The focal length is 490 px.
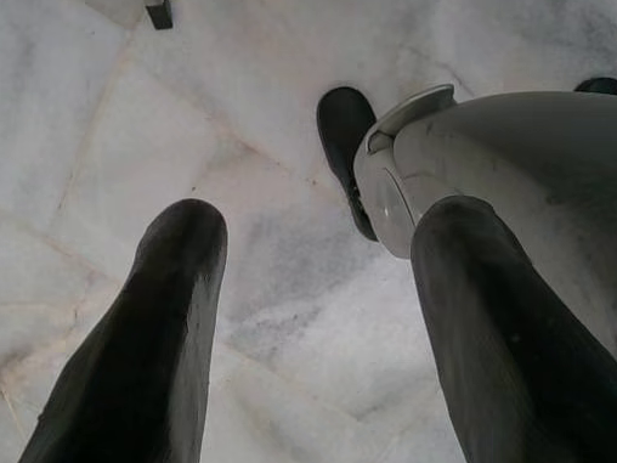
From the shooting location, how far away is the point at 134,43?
0.549 meters

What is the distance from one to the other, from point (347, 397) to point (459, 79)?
0.430 m

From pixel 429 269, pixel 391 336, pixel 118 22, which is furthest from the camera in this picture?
pixel 391 336

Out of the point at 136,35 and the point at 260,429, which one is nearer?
the point at 136,35

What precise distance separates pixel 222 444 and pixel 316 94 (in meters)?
0.498

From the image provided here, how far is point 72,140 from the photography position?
1.890ft

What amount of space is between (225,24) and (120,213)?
26.1 centimetres

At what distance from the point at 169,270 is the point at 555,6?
615 mm

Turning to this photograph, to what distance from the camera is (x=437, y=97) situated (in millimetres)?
366

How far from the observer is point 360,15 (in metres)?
0.548

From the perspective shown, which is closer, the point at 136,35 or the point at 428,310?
the point at 428,310

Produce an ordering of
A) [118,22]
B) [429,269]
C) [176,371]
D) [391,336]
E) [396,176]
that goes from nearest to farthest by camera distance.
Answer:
[176,371]
[429,269]
[396,176]
[118,22]
[391,336]

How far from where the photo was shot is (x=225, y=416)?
68.0cm

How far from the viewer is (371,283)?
2.051ft

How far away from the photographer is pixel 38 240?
605mm

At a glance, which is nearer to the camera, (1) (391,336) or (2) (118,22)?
(2) (118,22)

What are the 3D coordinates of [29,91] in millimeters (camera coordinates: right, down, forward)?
(-336, -168, 561)

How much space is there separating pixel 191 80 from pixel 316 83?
147mm

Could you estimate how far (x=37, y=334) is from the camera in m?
0.645

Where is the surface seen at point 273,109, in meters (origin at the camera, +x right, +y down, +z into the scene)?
(-0.041, -0.143, 0.570)

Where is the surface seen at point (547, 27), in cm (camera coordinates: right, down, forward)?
(26.7, -22.9, 55.3)

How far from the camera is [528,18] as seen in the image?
0.551 meters

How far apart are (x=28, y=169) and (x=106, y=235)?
0.125 metres
